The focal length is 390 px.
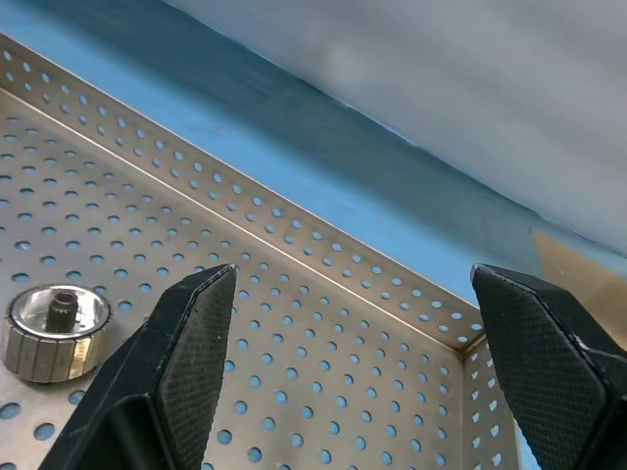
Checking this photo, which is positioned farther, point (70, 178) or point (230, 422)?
point (70, 178)

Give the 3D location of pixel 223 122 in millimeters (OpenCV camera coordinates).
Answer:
(-79, -105, 355)

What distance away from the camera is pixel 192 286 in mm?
81

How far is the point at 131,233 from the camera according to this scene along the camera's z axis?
0.23 meters

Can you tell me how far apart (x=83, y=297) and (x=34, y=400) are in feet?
0.14

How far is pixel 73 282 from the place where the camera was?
190 millimetres

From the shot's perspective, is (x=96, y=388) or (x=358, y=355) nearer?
(x=96, y=388)

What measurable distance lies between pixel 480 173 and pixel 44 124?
48.3 centimetres

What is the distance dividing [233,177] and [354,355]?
0.14 metres

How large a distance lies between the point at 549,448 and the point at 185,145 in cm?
24.1

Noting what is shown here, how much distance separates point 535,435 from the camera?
0.240ft

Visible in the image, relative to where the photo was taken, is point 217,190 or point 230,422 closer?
point 230,422

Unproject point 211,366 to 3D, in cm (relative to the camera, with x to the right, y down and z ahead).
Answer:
(-2.1, 2.8, 8.2)

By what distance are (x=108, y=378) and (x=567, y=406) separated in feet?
0.25

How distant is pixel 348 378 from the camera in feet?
0.73

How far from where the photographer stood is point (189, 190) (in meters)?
0.26

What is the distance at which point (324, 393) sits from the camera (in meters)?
0.21

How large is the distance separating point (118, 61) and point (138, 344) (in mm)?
370

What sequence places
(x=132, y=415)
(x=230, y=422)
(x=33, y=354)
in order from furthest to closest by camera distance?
(x=230, y=422) → (x=33, y=354) → (x=132, y=415)

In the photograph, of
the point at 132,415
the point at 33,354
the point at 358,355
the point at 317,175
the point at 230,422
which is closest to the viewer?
the point at 132,415

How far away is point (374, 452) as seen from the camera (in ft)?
0.63

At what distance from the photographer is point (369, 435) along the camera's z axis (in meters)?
0.20

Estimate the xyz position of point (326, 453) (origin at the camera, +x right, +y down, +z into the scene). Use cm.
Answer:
(0.8, 10.3, 18.3)
